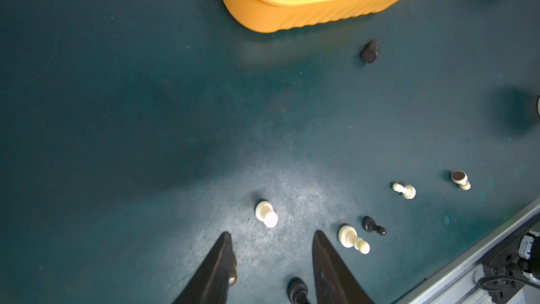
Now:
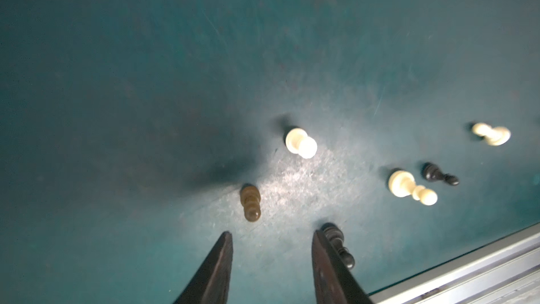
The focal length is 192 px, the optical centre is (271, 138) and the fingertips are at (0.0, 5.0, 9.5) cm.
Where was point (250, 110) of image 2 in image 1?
[227, 190]
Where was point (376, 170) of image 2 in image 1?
[327, 227]
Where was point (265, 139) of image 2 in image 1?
[239, 211]
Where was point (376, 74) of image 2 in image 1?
[318, 155]
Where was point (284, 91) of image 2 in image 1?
[253, 174]
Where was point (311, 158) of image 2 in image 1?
[276, 224]
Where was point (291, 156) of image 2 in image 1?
[261, 223]
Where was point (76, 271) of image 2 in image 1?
out of view
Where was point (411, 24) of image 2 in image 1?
[338, 120]
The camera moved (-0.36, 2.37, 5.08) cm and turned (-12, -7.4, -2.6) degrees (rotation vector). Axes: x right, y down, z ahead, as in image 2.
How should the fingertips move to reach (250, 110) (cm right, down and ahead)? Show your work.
In image 1: (227, 190)
Lens distortion: small, but non-square pixels can throw off triangulation
Estimated depth ≈ 13.6 cm
Right of the camera ≈ -1.5 cm
Down from the camera ≈ -1.8 cm
Offset = (right, down, depth) − fingertips = (-1.5, -1.8, 13.6) − (0.0, 5.0, 9.5) = (-1.5, -6.8, 4.1) cm
Between the fingers? no
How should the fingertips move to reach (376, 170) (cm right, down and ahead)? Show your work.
In image 1: (327, 227)
Lens distortion: small
With the camera's turn undone = (327, 227) rotated by (12, 7.4, 2.6) degrees = (347, 187)
Parallax in x = 347 − 376 = -29 px
Pixels from centre = 347 − 271 = 76 px
Depth = (focal length × move right − pixels from centre × move ahead) / parallax = (192 × (-0.36) − 76 × 5.08) / (-29) = (-69.12 − 386.08) / (-29) = -455.2 / (-29) = 15.7 cm
Right of the camera = (x − centre x) × depth / focal length = (376 − 271) × 15.7 / 192 = 8.6 cm
Down from the camera = (y − centre y) × depth / focal length = (170 − 138) × 15.7 / 192 = 2.6 cm
Offset = (right, down, depth) − fingertips = (8.6, 2.6, 15.7) − (0.0, 5.0, 9.5) = (8.6, -2.4, 6.2) cm
Between the fingers? no
